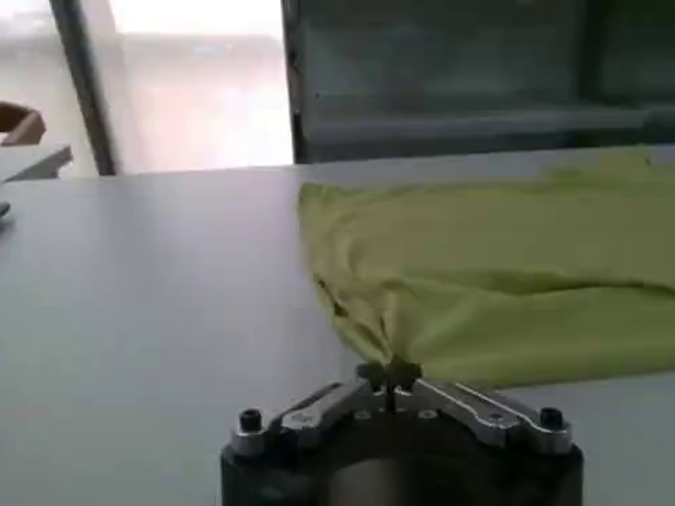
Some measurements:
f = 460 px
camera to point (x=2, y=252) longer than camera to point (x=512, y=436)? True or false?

True.

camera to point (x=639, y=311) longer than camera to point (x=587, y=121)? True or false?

False.

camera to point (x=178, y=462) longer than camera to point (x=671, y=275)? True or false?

False.

